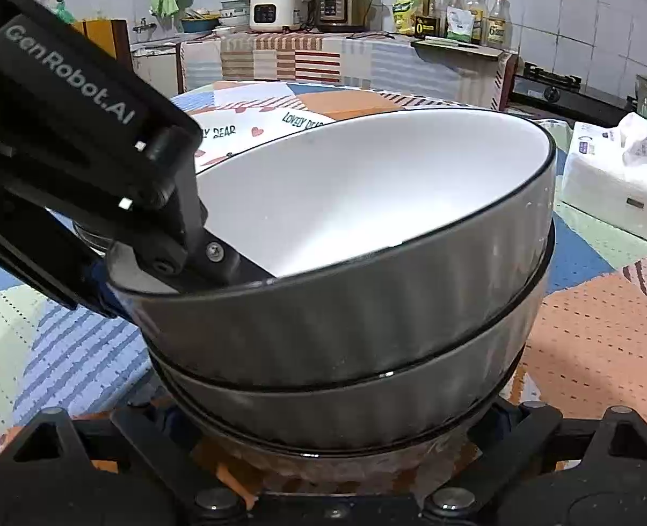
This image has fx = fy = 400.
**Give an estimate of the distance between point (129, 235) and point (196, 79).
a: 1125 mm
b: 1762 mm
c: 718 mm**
b

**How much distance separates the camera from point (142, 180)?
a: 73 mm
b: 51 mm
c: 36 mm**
a

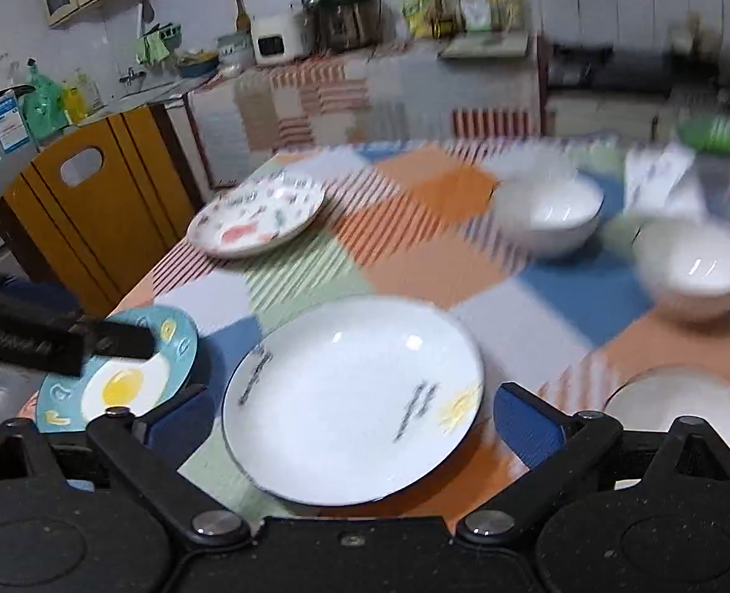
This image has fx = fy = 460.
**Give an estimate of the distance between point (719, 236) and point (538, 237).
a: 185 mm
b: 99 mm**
a

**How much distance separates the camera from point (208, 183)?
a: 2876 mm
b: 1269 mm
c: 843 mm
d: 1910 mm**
d

